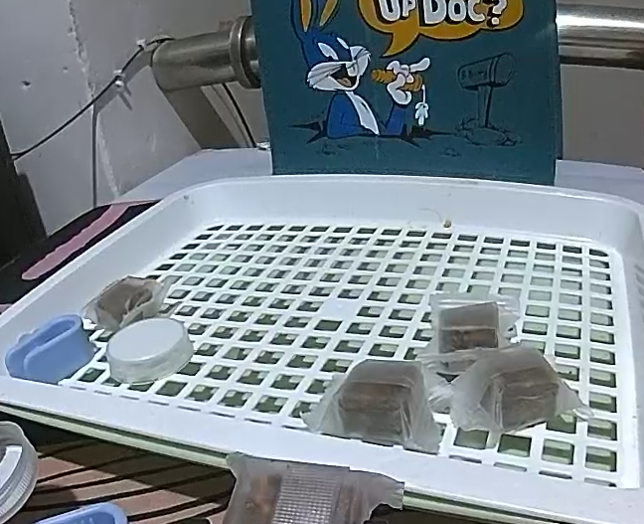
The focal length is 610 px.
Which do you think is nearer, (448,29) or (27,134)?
(448,29)

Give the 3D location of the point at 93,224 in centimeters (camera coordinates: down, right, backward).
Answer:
(-3.7, -19.4, -50.2)

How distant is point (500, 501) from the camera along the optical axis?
0.145 meters

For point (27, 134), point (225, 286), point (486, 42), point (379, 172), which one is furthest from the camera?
point (27, 134)

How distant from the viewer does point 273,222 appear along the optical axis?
0.416 m

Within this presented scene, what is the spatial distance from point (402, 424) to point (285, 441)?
0.145 feet

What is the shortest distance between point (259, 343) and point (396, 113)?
12.17 inches

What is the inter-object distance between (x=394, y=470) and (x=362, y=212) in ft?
0.827

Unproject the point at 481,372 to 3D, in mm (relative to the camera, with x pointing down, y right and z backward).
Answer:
(38, 57, -210)

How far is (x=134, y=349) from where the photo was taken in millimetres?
262

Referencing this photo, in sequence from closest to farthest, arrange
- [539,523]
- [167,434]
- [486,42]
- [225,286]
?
[539,523] < [167,434] < [225,286] < [486,42]

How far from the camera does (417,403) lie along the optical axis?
20.0cm

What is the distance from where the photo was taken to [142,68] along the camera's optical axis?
0.646m

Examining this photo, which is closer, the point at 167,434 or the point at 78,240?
the point at 167,434

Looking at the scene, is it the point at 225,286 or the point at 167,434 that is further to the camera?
the point at 225,286

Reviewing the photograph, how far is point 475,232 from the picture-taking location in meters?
0.365

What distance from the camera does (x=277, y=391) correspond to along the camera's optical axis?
24.1 centimetres

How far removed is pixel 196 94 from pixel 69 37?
0.220 metres

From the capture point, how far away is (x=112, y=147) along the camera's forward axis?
0.609 meters

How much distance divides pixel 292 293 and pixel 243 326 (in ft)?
0.124

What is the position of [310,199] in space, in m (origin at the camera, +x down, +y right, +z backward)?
(-0.042, -0.007, -0.408)

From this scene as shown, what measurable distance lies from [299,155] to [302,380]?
347 millimetres

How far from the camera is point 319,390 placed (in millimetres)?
240
